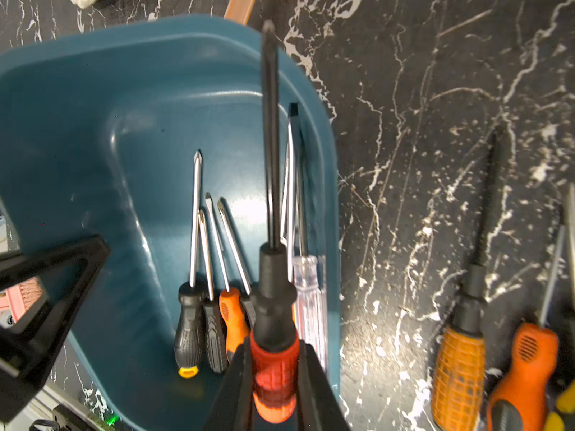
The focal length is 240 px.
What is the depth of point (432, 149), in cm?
16.6
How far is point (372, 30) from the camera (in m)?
0.172
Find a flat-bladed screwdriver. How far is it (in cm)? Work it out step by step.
Position in the image: (216, 355)
Opposite edges: (201, 208), (218, 373)
Size in the image = √((218 − 201)² + (373 − 208)²) = 166 px
Physical size ≈ 13.9 cm
Depth = focal length × physical size ÷ size in the image = 240 × 13.9 ÷ 166 = 20.1 cm
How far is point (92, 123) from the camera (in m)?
0.156
